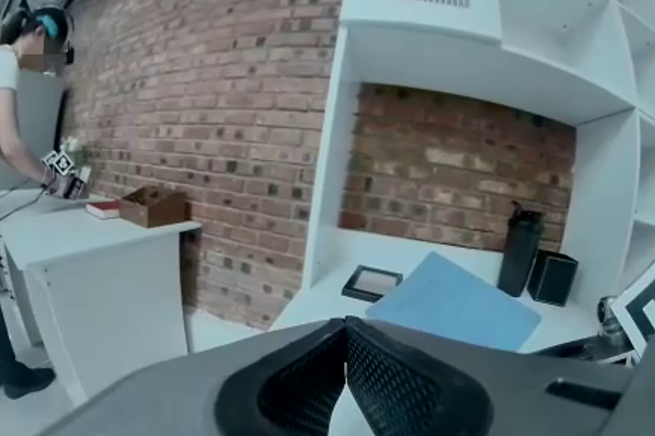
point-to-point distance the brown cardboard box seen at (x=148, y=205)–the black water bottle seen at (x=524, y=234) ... 1.040 metres
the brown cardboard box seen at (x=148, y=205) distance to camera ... 0.602 metres
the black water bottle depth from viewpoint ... 0.440 metres
